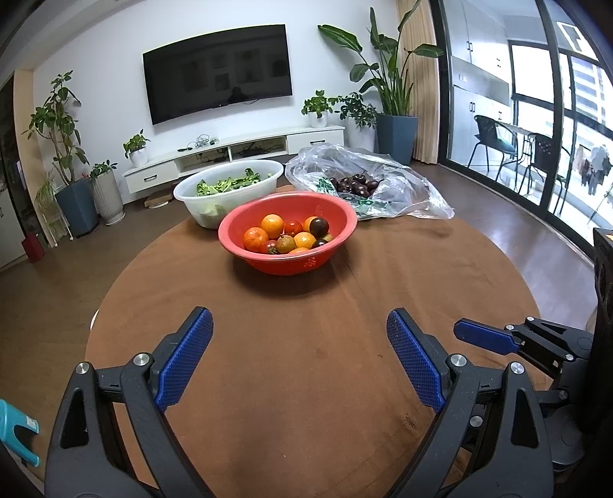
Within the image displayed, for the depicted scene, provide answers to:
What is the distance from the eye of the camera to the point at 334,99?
1843 mm

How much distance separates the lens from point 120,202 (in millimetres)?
1789

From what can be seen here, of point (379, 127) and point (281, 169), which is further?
point (379, 127)

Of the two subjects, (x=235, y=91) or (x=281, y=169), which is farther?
(x=235, y=91)

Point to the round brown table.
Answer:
(307, 345)

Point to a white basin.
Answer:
[230, 192]

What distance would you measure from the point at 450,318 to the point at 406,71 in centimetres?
258.5

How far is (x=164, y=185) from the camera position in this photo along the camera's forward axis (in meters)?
1.966

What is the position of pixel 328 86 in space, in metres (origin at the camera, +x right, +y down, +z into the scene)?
(0.289, -1.568, 1.948)

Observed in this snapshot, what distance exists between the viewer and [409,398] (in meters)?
0.161

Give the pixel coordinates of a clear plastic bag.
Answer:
[406, 184]

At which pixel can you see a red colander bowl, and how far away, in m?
(337, 218), 0.361 m

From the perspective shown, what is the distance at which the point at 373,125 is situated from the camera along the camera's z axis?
6.361 feet

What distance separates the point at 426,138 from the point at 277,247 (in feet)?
8.491

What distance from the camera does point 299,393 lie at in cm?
18.3

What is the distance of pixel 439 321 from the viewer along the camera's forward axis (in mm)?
224

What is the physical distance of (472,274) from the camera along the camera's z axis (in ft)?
0.903

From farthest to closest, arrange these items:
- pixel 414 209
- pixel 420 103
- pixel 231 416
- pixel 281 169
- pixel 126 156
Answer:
pixel 420 103 → pixel 126 156 → pixel 281 169 → pixel 414 209 → pixel 231 416

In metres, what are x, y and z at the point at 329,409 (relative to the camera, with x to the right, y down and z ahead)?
(0.026, 0.140, 0.166)

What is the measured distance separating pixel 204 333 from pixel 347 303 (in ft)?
0.643

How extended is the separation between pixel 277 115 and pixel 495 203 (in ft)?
7.162
